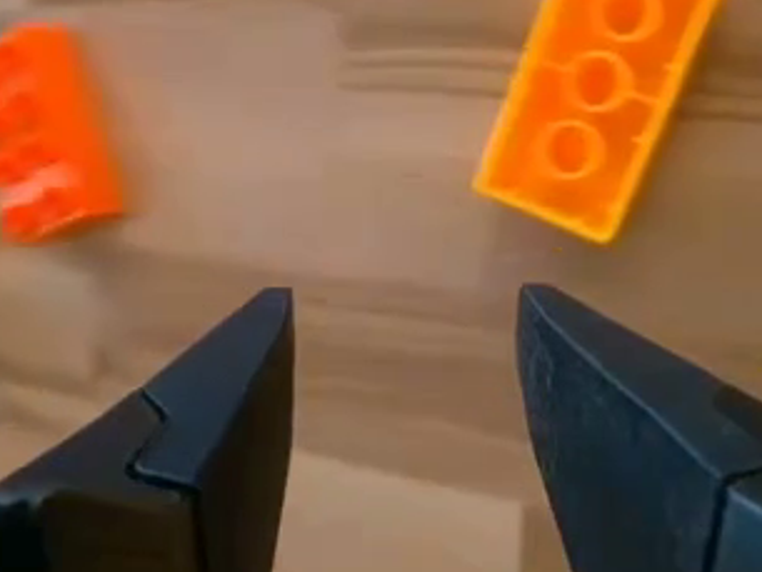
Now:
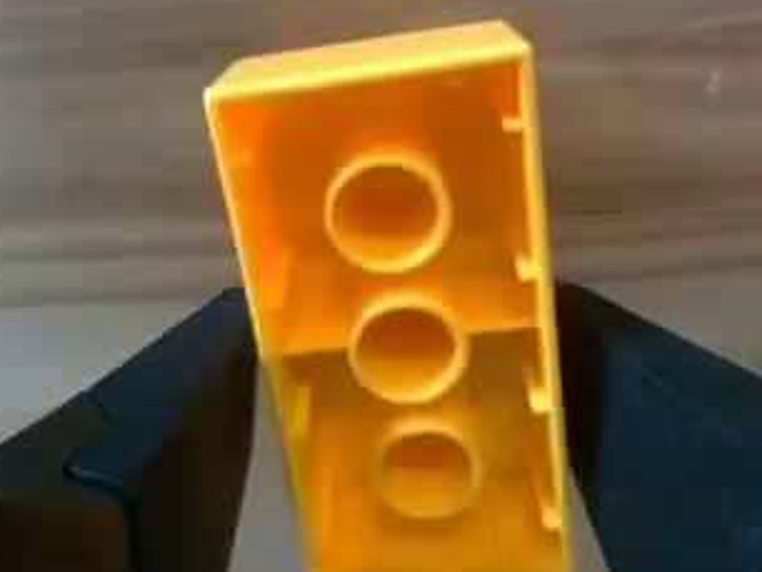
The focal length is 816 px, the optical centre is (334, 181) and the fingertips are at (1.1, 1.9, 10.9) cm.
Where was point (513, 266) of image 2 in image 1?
[663, 62]
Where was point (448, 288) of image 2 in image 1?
[631, 63]
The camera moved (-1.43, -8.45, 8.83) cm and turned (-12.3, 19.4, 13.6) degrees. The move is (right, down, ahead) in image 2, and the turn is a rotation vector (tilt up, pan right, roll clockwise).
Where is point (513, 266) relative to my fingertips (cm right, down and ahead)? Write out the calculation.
Match in image 1: (663, 62)
Lens distortion: small
Without the rotation = (663, 62) rotated by (12.3, -19.4, -13.6) degrees = (326, -154)
Parallax in y = -154 - 266 = -420 px
Pixels from centre = -154 - 181 = -335 px
Depth = (focal length × move down - pixels from centre × move ahead) / parallax = (816 × (-8.45) - (-335) × 8.83) / (-420) = (-6895.2 - (-2958.05)) / (-420) = -3937.15 / (-420) = 9.4 cm
Right of the camera = (x - centre x) × depth / focal length = (513 - 334) × 9.4 / 816 = 2.1 cm
Down from the camera = (y - centre y) × depth / focal length = (266 - 181) × 9.4 / 816 = 1.0 cm
Offset = (right, down, depth) - fingertips = (2.1, 1.0, 9.4) - (1.1, 1.9, 10.9) = (1.0, -0.9, -1.5) cm
Between the fingers? maybe
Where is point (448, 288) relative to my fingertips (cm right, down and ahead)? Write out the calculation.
Match in image 1: (631, 63)
Lens distortion: small
Without the rotation = (631, 63) rotated by (12.3, -19.4, -13.6) degrees = (296, -148)
Parallax in y = -148 - 288 = -436 px
Pixels from centre = -148 - 181 = -329 px
Depth = (focal length × move down - pixels from centre × move ahead) / parallax = (816 × (-8.45) - (-329) × 8.83) / (-436) = (-6895.2 - (-2905.07)) / (-436) = -3990.13 / (-436) = 9.2 cm
Right of the camera = (x - centre x) × depth / focal length = (448 - 334) × 9.2 / 816 = 1.3 cm
Down from the camera = (y - centre y) × depth / focal length = (288 - 181) × 9.2 / 816 = 1.2 cm
Offset = (right, down, depth) - fingertips = (1.3, 1.2, 9.2) - (1.1, 1.9, 10.9) = (0.2, -0.7, -1.7) cm
Between the fingers? maybe
